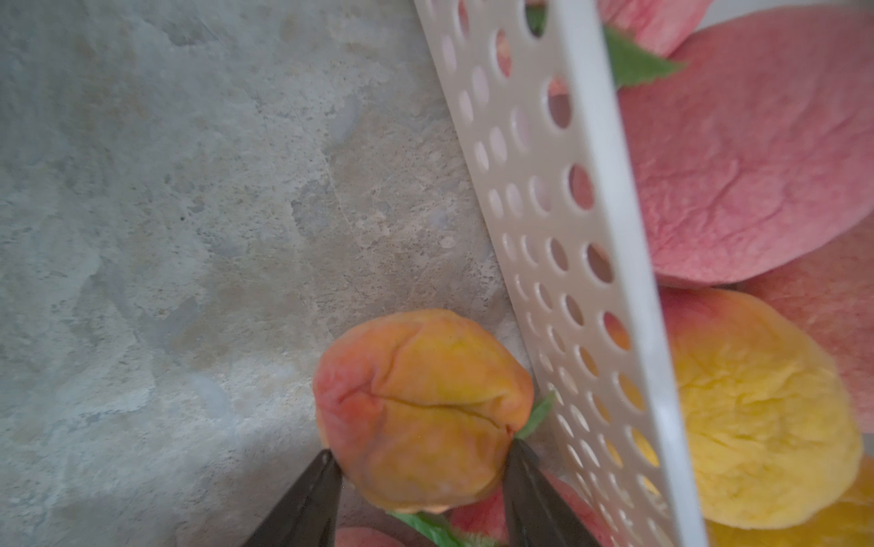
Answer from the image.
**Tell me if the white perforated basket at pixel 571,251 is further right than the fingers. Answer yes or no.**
Yes.

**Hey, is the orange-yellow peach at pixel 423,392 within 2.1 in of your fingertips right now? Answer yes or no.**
Yes.

